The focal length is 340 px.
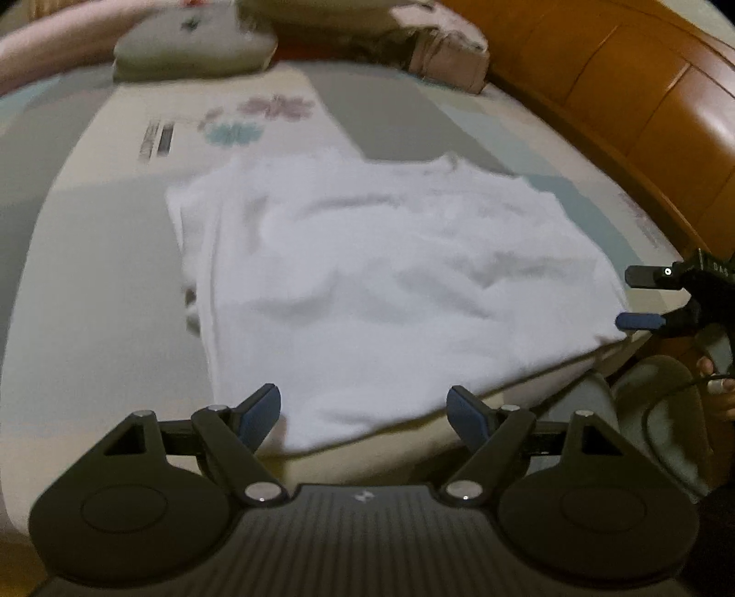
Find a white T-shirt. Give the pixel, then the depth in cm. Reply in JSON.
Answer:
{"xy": [381, 276], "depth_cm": 23.1}

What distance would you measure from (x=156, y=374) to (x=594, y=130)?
1054 mm

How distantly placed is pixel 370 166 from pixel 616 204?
0.580 metres

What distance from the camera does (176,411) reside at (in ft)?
0.505

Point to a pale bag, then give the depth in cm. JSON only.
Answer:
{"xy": [445, 51], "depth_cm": 65.5}

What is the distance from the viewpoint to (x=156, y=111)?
0.336 metres

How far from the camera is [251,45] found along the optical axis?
43.9 centimetres

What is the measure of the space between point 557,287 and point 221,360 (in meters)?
0.295

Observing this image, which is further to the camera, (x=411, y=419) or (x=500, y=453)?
(x=411, y=419)

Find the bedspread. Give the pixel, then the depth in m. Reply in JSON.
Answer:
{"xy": [92, 299], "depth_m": 0.172}

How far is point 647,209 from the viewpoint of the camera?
596 millimetres

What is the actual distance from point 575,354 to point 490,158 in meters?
0.349

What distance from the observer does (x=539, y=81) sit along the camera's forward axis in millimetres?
794

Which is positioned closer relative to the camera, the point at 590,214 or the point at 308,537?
the point at 308,537

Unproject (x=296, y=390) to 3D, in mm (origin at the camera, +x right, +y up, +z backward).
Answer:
(-36, -43, -176)

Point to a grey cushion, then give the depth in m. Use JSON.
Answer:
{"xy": [193, 46], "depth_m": 0.381}

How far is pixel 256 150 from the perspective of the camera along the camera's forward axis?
1.064 feet

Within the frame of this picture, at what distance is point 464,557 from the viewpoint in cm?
4.2

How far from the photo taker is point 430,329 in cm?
22.3

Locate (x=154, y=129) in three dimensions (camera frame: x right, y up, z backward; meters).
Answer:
(-0.251, 0.215, -0.309)

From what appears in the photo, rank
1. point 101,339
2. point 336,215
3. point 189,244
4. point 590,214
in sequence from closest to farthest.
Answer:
point 101,339
point 189,244
point 336,215
point 590,214
